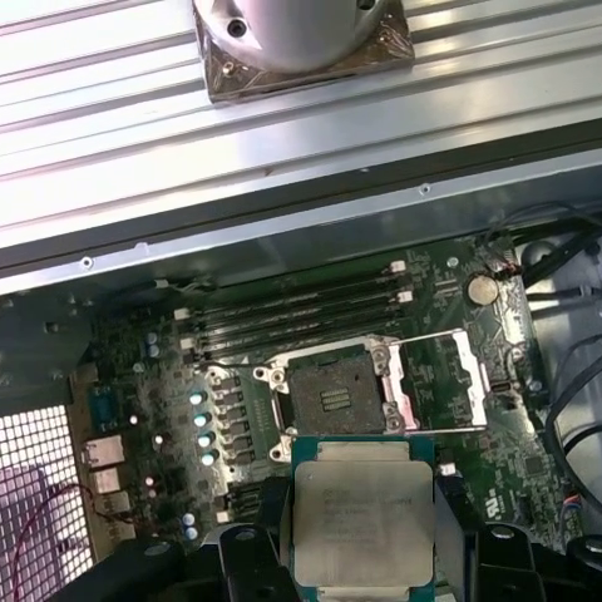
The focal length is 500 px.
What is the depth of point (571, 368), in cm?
35.1
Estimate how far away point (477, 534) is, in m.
0.11
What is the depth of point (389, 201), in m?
0.20
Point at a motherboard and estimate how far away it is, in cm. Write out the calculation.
Position in the image: (408, 341)
Opposite edges: (83, 455), (546, 387)
Size in the image = √((546 − 83)² + (455 − 387)²) = 468 px
True size ≈ 30.4 cm
Depth = focal length × true size ÷ size in the image = 500 × 30.4 ÷ 468 = 32.5 cm
